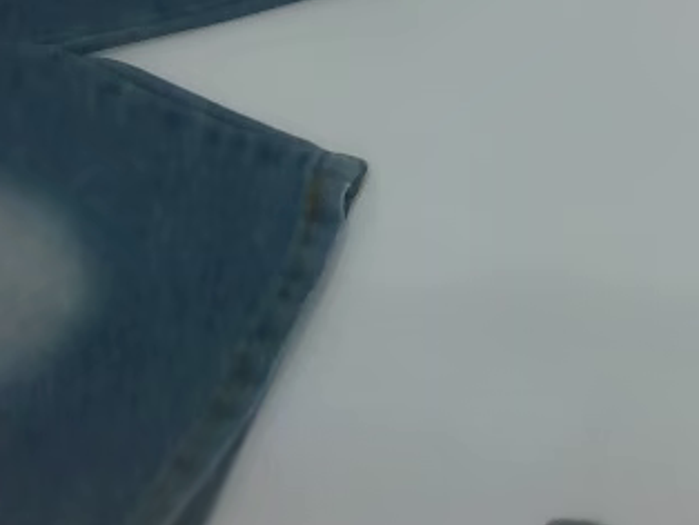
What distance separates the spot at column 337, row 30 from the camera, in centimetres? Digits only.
53.3
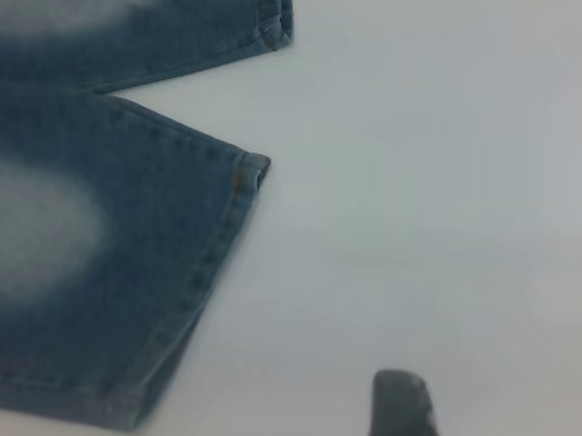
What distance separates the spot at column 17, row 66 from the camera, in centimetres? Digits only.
58.1
